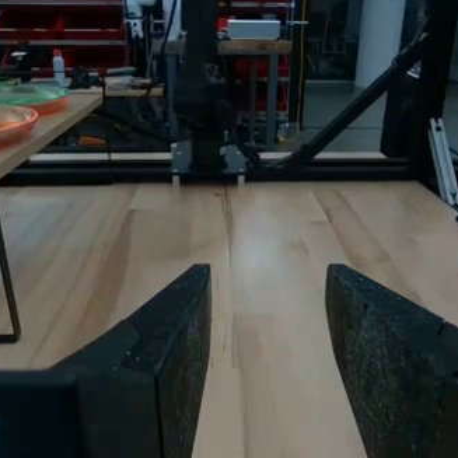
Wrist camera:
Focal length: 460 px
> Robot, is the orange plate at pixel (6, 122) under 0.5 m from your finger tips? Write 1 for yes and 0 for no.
1
